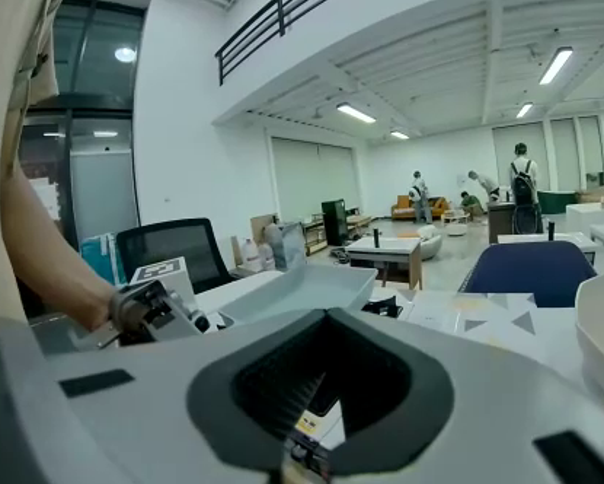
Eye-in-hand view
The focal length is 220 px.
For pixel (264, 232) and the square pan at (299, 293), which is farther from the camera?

I think pixel (264, 232).

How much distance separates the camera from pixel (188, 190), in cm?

Estimated at 305.4 centimetres.

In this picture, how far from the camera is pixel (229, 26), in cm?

It's roughly 268.4 centimetres from the lens.

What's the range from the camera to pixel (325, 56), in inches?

The depth is 65.0 inches.

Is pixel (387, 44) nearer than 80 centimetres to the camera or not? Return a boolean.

False

